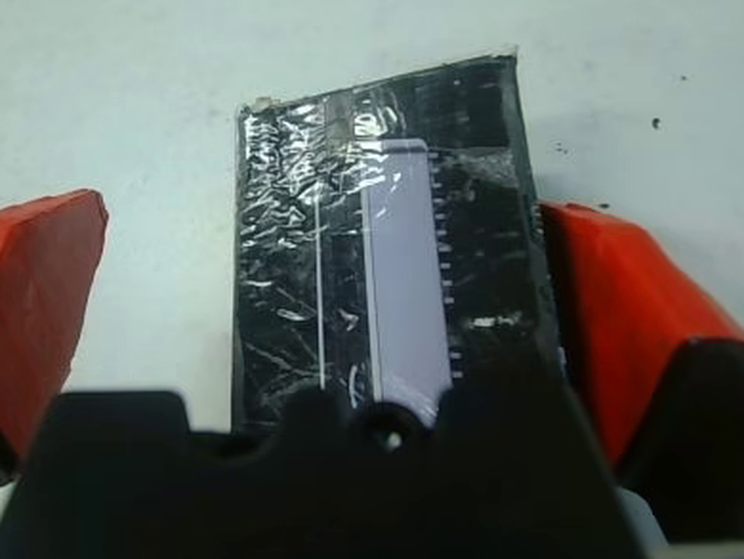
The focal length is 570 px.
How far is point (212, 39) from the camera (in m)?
0.178
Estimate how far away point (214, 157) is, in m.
0.165
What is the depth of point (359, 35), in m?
0.162
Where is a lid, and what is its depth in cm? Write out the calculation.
Location: (386, 243)
Edge pixels: (238, 273), (539, 228)
Apparent span = sqrt((539 - 238)^2 + (273 - 228)^2) = 304 px
True span ≈ 5.6 cm
Distance from the camera = focal length * true span / apparent span = 570 * 5.6 / 304 = 10.5 cm
